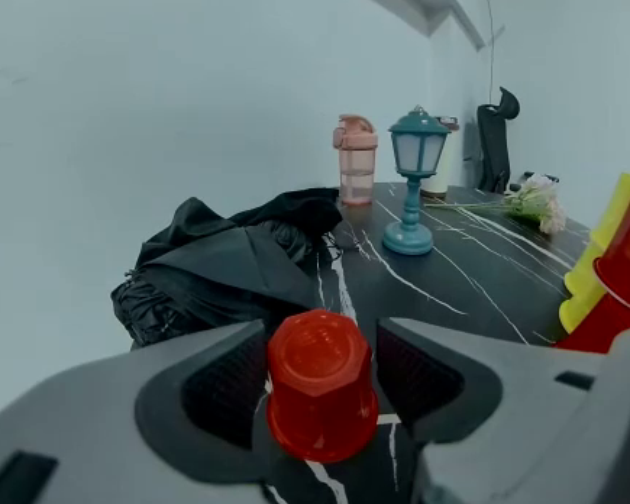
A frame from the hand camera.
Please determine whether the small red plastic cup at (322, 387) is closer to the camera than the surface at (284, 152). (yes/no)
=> Yes.
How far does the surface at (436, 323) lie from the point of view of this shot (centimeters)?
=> 19.1 centimeters.
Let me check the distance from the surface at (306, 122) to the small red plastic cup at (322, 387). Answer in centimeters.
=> 53.6 centimeters.
